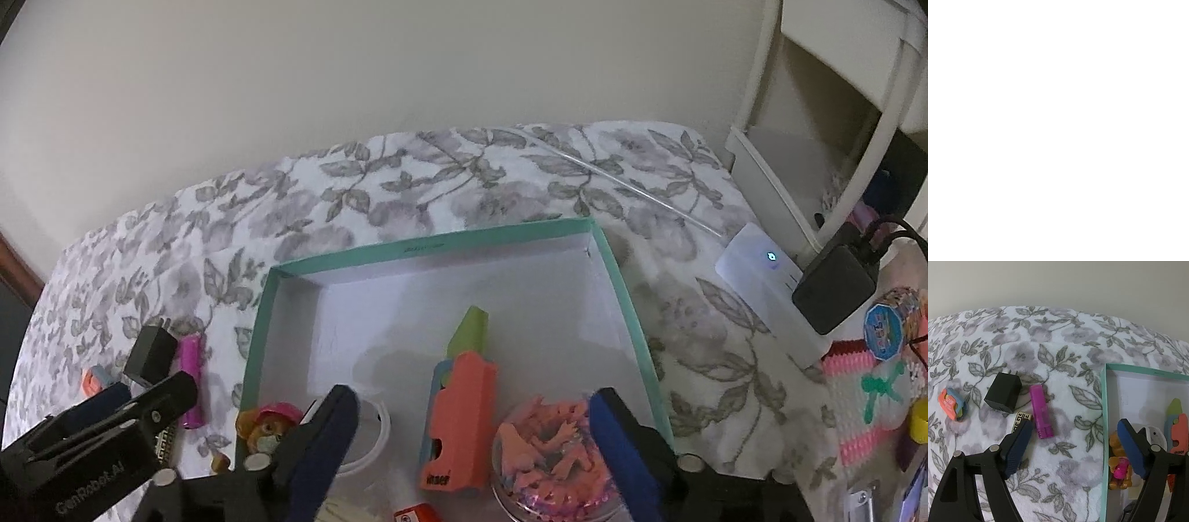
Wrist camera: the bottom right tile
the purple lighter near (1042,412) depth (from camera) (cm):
18
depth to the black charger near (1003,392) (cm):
17
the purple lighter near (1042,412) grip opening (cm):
2
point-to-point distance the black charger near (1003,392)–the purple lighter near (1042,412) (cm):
6
